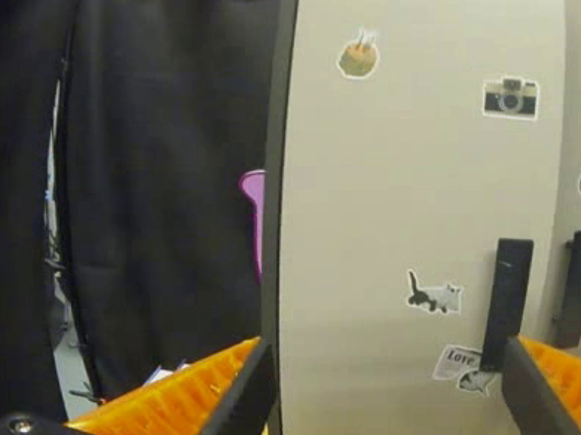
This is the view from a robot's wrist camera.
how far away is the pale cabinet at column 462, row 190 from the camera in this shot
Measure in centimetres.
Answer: Looks like 42.8 cm.
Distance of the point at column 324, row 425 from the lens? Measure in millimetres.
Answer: 511 mm or so.
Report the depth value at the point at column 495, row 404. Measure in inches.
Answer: It's roughly 18.6 in from the lens.
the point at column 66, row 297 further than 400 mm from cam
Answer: Yes
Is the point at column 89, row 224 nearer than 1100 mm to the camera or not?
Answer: Yes
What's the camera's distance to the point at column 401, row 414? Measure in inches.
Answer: Its depth is about 19.4 in.
